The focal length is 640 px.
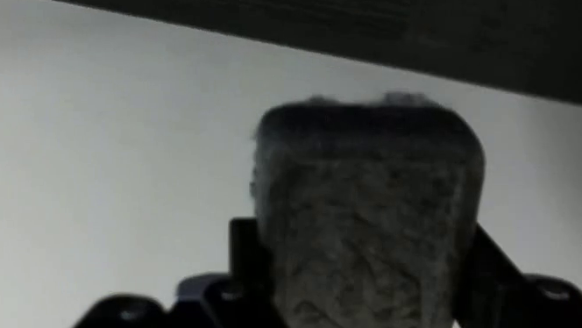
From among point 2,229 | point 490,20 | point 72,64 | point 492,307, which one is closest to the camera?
point 492,307

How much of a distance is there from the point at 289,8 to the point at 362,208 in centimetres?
99.6

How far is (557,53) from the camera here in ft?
3.451

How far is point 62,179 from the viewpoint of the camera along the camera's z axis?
2.242 feet

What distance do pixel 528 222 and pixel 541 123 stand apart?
0.246 m

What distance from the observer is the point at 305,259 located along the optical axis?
14.5 cm

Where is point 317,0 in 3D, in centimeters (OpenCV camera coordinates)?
(4.2, -27.0, 108.5)

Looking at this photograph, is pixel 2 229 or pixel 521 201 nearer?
pixel 2 229

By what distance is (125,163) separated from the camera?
72.2 centimetres

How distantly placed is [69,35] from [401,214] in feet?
3.077

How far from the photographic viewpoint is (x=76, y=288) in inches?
22.02

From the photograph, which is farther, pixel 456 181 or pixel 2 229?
pixel 2 229

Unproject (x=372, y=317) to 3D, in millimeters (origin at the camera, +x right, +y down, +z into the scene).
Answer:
(19, 36, 150)

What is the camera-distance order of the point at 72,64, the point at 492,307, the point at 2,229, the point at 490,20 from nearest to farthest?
the point at 492,307, the point at 2,229, the point at 72,64, the point at 490,20

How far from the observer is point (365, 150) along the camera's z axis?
5.52 inches

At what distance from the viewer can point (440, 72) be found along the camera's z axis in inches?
43.53

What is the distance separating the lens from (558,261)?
0.672m

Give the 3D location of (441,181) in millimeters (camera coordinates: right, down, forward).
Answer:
(32, 4, 143)

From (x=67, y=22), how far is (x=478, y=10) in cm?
64.8

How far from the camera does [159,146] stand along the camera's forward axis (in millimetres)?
761

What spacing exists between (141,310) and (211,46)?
0.928m

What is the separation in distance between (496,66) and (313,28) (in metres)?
0.304
